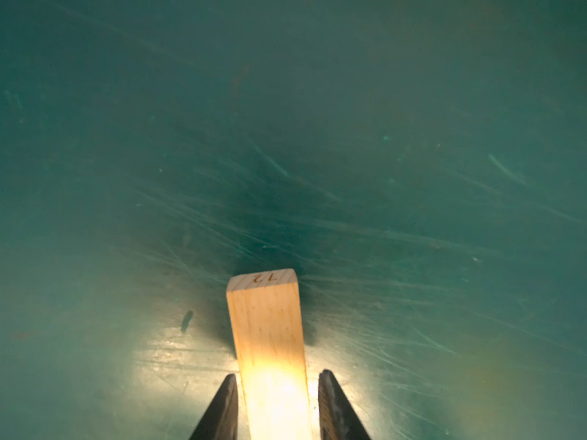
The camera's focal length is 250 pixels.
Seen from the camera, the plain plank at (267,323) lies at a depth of 8 centimetres.
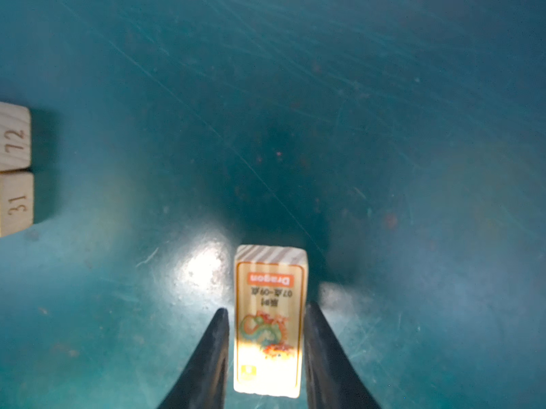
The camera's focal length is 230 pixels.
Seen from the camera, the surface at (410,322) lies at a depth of 11 centimetres.
